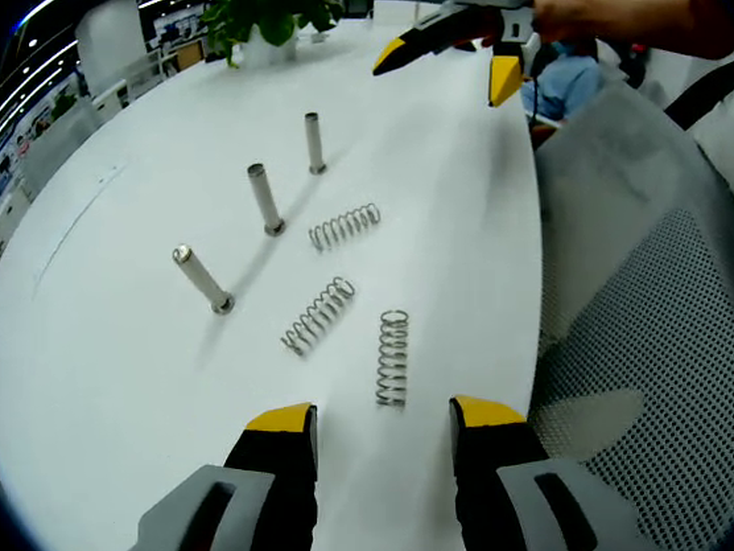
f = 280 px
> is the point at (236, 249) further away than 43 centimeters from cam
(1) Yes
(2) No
(2)
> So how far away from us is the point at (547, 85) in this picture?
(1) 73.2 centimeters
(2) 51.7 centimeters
(1)
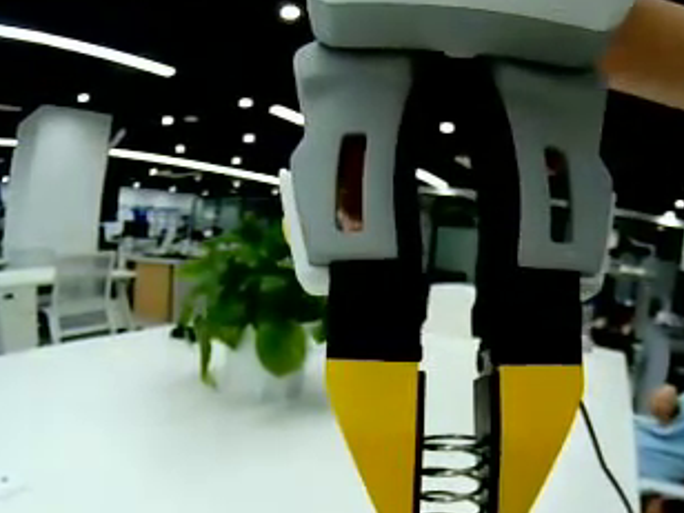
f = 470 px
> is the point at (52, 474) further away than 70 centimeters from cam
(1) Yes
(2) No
(2)
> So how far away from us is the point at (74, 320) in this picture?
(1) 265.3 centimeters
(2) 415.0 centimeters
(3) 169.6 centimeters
(1)
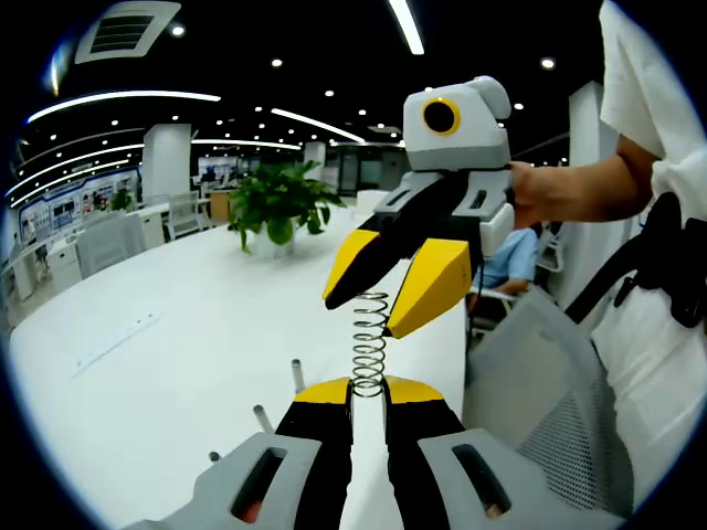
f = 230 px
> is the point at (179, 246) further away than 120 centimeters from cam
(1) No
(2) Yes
(1)
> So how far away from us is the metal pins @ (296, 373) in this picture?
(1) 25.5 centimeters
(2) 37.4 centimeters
(1)
